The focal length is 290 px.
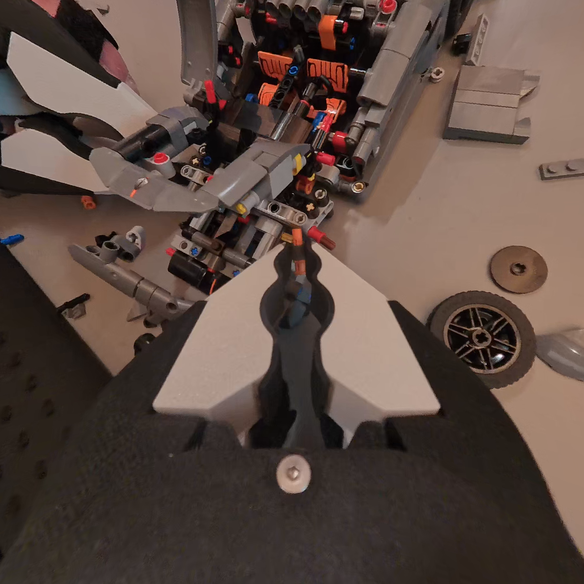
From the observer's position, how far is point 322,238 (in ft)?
0.492

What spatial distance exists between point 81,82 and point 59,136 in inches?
1.24

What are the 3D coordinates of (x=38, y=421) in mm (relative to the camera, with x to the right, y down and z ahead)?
(-147, 74, 180)

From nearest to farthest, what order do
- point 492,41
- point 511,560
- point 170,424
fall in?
point 511,560, point 170,424, point 492,41

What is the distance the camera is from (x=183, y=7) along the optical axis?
0.139 metres

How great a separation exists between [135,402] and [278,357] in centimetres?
3.3

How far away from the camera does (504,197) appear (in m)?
0.147

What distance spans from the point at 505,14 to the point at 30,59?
0.841 feet

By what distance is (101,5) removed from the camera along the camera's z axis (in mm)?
264

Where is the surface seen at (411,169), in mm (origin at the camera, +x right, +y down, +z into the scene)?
(70, -72, 163)

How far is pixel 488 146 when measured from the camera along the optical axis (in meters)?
0.153

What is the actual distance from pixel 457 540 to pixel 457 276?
12.9 centimetres

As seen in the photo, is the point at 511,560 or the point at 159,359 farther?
the point at 159,359

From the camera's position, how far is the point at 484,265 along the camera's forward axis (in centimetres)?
14.6

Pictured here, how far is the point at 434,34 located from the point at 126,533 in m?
0.218

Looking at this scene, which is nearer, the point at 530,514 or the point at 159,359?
the point at 530,514

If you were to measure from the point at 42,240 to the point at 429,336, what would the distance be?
0.284 meters

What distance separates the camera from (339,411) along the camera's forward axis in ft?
0.241

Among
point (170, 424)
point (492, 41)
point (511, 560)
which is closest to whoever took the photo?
point (511, 560)

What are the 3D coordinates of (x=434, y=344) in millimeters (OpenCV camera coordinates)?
(39, 14, 79)

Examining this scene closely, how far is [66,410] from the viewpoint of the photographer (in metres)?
0.177

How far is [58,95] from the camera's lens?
0.139 metres

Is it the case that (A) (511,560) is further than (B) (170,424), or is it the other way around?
(B) (170,424)
